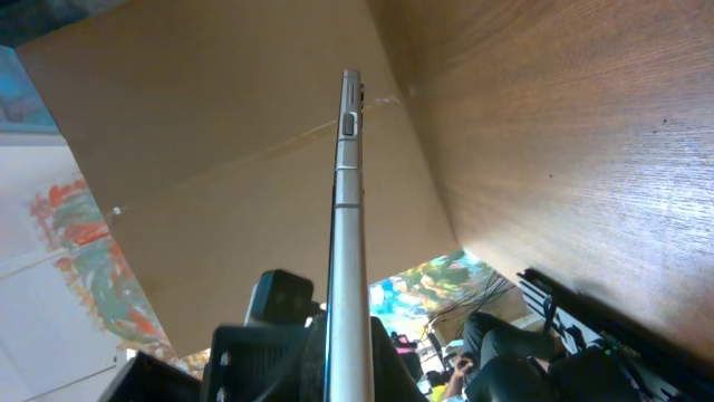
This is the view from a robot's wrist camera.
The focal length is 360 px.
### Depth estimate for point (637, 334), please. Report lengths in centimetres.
35 centimetres.

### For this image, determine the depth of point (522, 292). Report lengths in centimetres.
55 centimetres.

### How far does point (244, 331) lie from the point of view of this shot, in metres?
0.23 metres.

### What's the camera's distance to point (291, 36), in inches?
33 inches.

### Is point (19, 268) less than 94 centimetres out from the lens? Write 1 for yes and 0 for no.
0

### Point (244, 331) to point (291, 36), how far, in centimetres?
76 centimetres.

